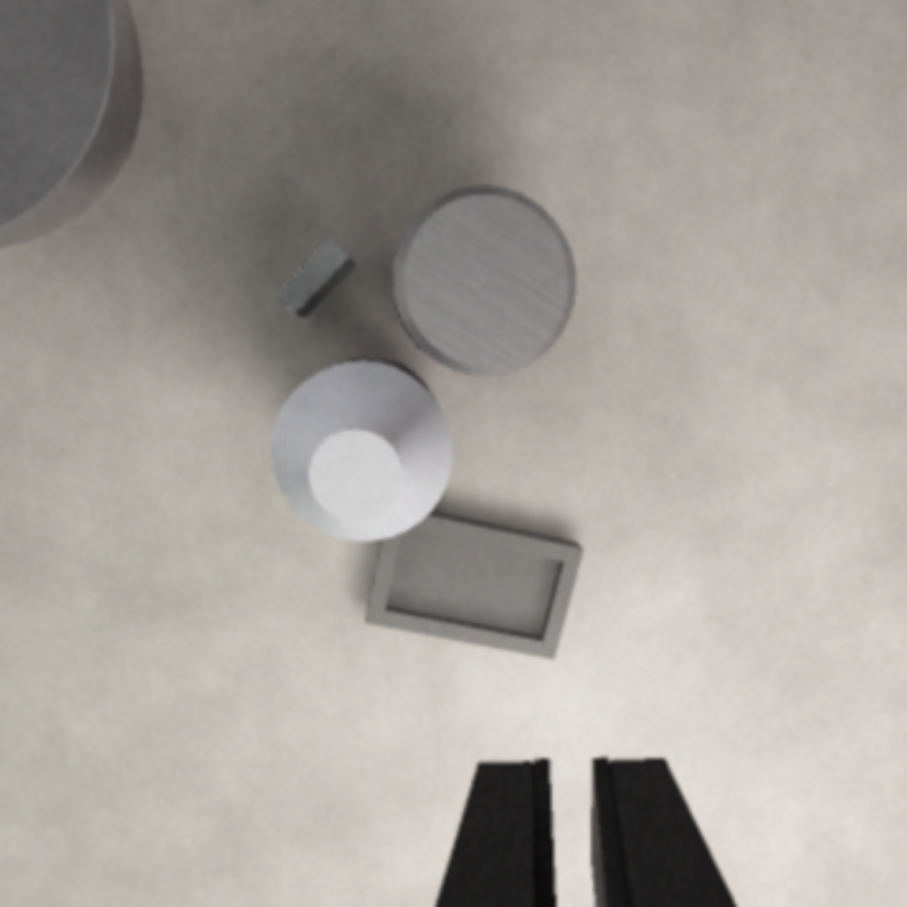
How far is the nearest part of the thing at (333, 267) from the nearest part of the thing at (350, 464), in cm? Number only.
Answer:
2.7
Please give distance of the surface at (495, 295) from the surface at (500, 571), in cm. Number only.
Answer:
17.4
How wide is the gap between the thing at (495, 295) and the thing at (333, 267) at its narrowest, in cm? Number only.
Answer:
2.0
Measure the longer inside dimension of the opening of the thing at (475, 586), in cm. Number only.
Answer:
8.7
